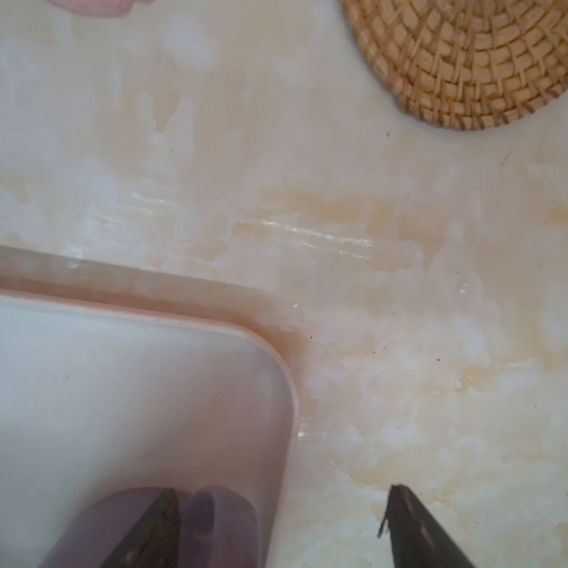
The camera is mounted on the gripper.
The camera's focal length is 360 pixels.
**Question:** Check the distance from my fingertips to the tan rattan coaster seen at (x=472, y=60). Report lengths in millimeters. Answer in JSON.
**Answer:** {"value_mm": 149}

